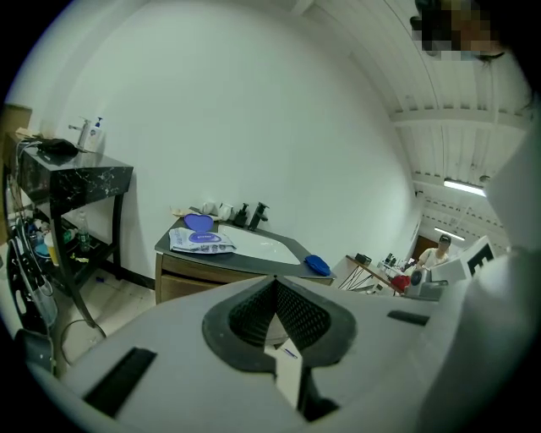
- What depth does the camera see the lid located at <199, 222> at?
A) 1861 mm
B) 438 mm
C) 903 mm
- B
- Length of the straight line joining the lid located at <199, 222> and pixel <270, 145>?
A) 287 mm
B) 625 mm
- B
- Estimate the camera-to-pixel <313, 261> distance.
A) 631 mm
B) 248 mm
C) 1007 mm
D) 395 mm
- A
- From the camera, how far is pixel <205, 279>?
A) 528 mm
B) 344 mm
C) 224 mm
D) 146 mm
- B
